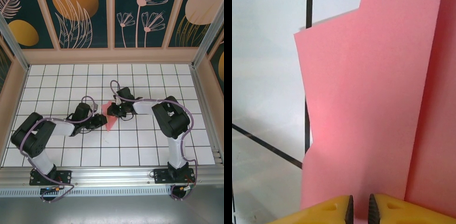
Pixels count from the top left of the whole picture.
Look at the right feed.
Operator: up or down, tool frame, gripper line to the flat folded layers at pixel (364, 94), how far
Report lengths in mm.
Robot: It's 43 millimeters up.
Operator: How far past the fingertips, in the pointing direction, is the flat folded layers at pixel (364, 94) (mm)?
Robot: Close to 10 millimeters.
